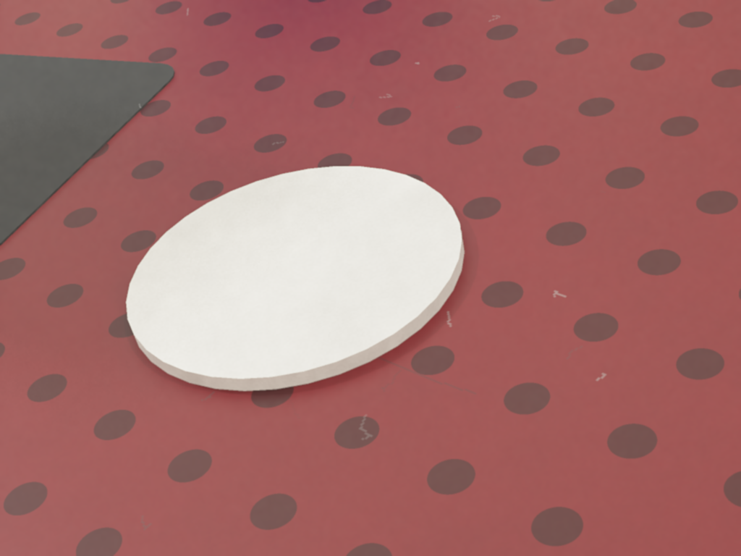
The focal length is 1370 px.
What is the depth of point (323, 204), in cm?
38.4
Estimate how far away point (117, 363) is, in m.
0.35
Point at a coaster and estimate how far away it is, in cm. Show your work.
Location: (295, 278)
Edges: (130, 325), (460, 231)
Apparent span = √((460 − 130)² + (325 − 231)²) = 343 px
Real span ≈ 9.0 cm
Depth = focal length × real span ÷ apparent span = 1370 × 9.0 ÷ 343 = 35.9 cm
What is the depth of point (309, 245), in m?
0.37
